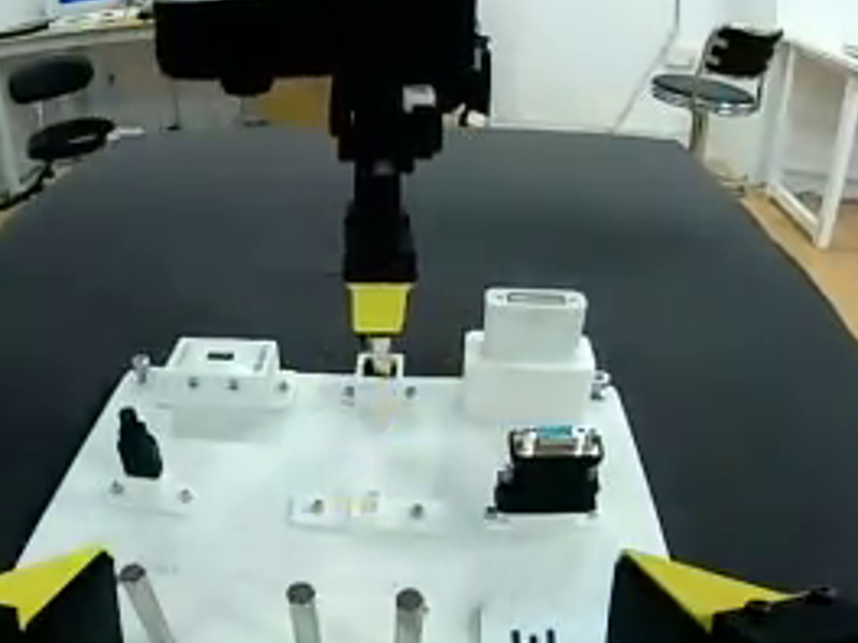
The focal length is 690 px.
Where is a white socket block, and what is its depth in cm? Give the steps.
Position in the image: (534, 326)
Opposite edges: (485, 326), (583, 326)
Span in pixels = 583 - 485 = 98 px
True span ≈ 4.4 cm
Depth = focal length × true span / span in pixels = 690 × 4.4 / 98 = 31.0 cm
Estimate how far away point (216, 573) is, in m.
0.24
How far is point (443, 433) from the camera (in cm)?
30.5
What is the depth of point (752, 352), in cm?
36.3
